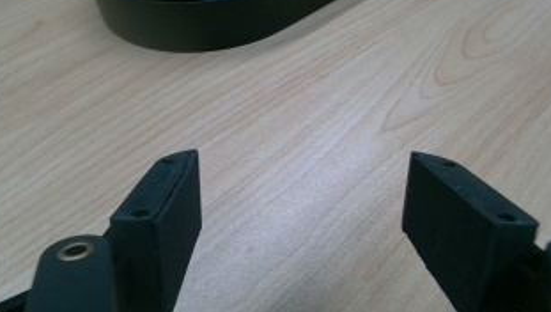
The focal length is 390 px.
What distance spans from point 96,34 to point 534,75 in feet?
0.827

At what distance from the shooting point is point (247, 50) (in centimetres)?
22.3

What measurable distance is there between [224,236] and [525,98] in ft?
0.525

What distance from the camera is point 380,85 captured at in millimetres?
200

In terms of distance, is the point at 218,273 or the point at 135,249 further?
the point at 218,273

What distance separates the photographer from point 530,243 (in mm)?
69

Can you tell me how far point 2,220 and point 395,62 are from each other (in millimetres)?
202

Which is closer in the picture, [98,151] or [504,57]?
[98,151]

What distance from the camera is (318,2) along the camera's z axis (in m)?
0.244

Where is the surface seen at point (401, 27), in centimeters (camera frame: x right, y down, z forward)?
(7.6, -7.8, 23.4)

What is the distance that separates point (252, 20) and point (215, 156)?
0.090 m

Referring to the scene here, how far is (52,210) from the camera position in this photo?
155 millimetres

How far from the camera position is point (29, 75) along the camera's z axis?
21.4cm

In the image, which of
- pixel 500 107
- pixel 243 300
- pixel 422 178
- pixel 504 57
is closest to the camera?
pixel 422 178

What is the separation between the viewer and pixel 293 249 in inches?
5.60

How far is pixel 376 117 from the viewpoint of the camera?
18.5 centimetres

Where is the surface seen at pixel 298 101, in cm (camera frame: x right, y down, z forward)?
(1.1, -2.7, 19.4)

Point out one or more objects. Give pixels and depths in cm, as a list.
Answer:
- black oval tray [183,29]: 21.1 cm
